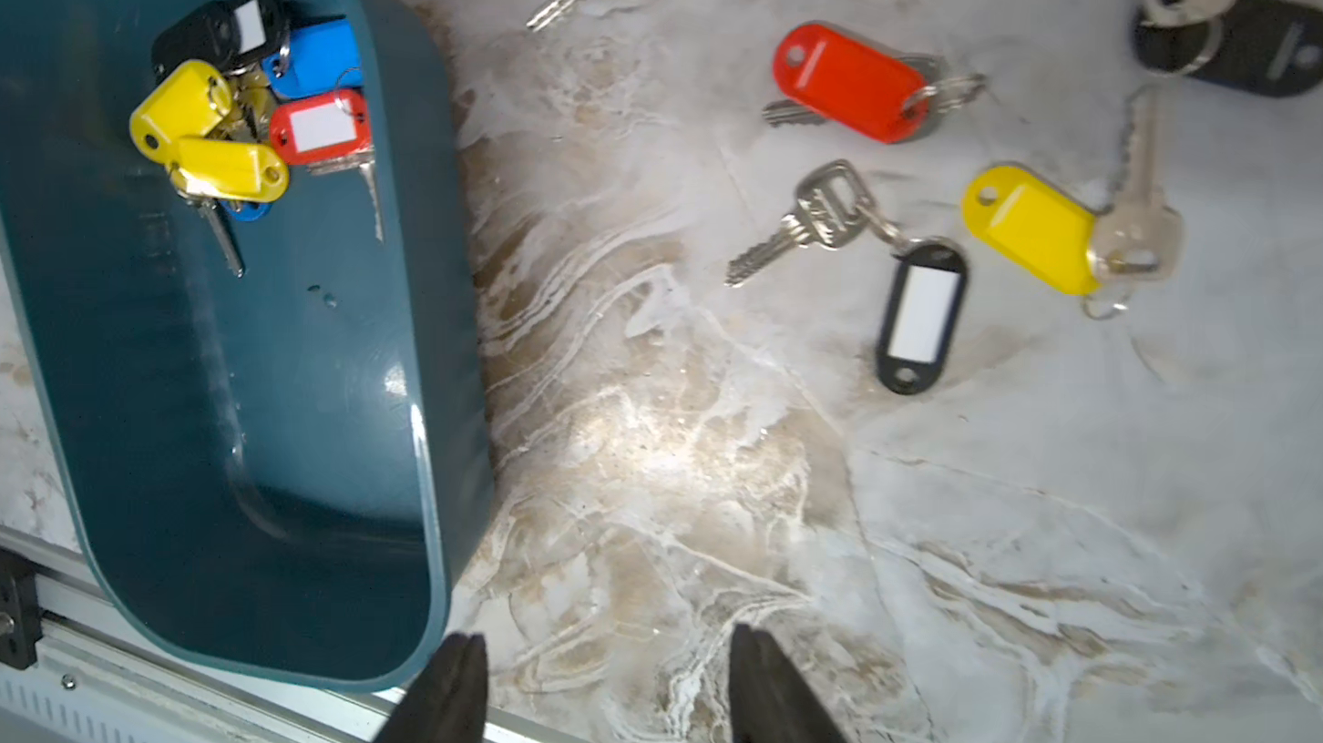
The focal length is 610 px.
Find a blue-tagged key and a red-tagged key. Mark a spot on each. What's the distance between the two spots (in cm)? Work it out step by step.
Blue-tagged key: pixel (315, 69), depth: about 23.5 cm
Red-tagged key: pixel (837, 76), depth: about 19.3 cm
Difference across the image: about 18.5 cm
Depth difference = 23.5 - 19.3 = 4.2 cm
Straight-line distance = sqrt(difference across the image^2 + depth difference^2) = sqrt(18.5^2 + 4.2^2) = 19.0 cm
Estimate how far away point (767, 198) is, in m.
0.210
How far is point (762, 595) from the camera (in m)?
0.243
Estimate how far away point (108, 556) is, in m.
0.245
